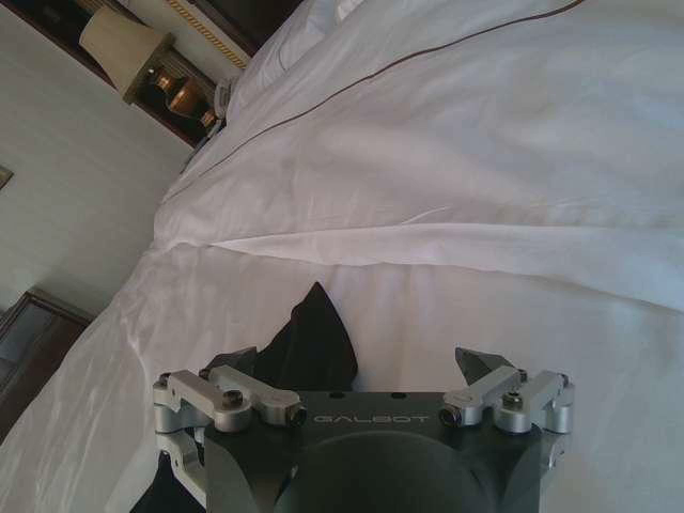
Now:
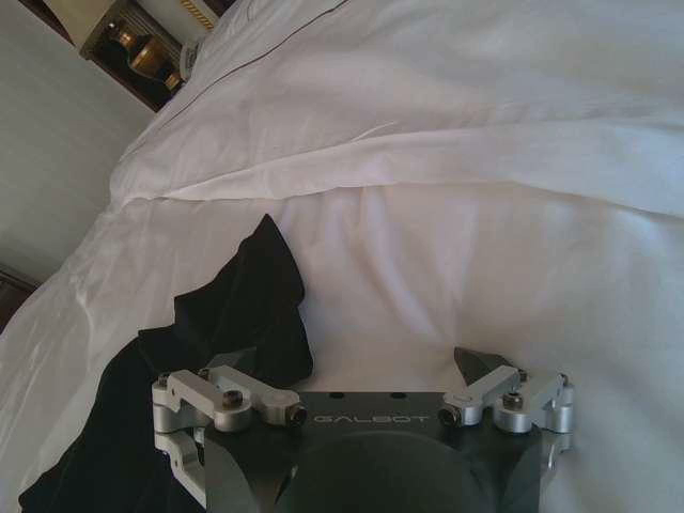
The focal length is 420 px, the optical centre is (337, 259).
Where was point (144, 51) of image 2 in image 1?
[181, 93]
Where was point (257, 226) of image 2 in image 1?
[307, 293]
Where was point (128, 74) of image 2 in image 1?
[167, 113]
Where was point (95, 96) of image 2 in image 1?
[136, 134]
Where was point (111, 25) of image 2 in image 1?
[151, 70]
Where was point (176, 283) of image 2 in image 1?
[229, 344]
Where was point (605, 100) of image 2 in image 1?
[670, 210]
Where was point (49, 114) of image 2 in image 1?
[95, 154]
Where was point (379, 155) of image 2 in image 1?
[433, 241]
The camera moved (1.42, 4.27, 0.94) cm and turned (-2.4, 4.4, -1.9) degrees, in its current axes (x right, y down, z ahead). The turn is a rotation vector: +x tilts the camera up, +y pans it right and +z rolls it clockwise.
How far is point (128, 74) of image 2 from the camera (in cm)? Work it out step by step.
In image 1: (167, 113)
Lens distortion: small
With the camera's turn undone = (167, 113) rotated by (2.4, -4.4, 1.9) degrees = (131, 81)
Parallax in y = 81 − 74 = 7 px, too small to triangulate
Depth by eye ≈ 309.4 cm
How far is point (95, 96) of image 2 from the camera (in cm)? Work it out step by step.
In image 1: (136, 134)
Lens distortion: small
With the camera's turn undone = (136, 134) rotated by (2.4, -4.4, 1.9) degrees = (96, 101)
Parallax in y = 101 − 96 = 5 px, too small to triangulate
Depth by eye ≈ 308.2 cm
